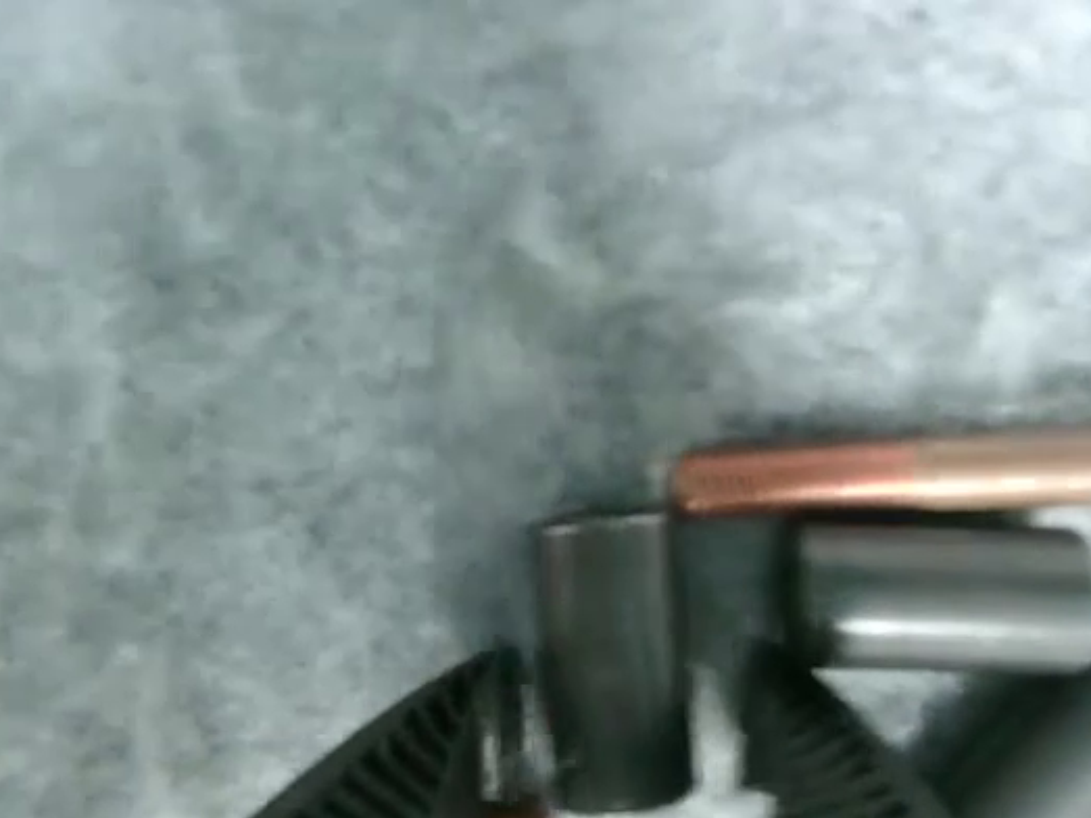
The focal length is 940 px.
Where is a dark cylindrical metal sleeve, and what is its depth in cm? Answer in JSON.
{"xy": [616, 687], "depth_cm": 10.7}
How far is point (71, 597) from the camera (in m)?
0.114
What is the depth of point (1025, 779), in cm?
11.3
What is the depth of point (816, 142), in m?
0.110
